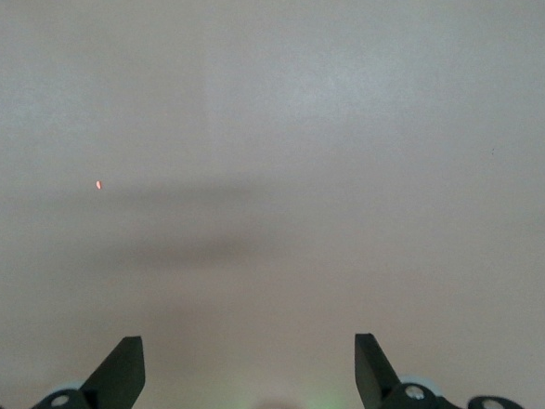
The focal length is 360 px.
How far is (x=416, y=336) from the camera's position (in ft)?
2.190

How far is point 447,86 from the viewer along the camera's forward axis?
0.578 meters

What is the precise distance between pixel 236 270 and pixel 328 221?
0.186 metres

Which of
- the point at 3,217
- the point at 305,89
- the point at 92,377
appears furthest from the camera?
the point at 3,217

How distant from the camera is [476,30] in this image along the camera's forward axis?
559 mm

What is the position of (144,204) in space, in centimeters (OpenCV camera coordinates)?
(-22.4, -0.1, 62.7)

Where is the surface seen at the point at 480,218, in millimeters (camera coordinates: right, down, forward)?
(362, 25, 620)

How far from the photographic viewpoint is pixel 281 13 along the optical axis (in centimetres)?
56.0

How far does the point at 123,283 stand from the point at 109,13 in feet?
1.500

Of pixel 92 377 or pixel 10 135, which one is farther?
pixel 10 135

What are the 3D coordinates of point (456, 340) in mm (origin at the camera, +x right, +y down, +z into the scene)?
(347, 257, 668)

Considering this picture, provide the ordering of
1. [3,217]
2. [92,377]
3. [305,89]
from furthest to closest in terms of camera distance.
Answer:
[3,217] → [305,89] → [92,377]

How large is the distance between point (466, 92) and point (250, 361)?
609mm

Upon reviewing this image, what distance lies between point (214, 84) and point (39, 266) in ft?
1.507

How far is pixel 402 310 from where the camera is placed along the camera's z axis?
65.8cm

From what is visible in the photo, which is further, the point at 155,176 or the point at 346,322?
the point at 346,322

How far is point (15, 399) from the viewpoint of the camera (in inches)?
28.10

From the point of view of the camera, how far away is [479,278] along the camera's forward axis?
0.643 meters

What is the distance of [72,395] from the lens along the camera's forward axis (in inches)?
4.18

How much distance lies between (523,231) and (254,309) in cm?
49.6

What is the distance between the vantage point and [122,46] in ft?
1.886

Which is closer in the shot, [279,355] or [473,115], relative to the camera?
[473,115]

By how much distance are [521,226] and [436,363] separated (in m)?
0.299
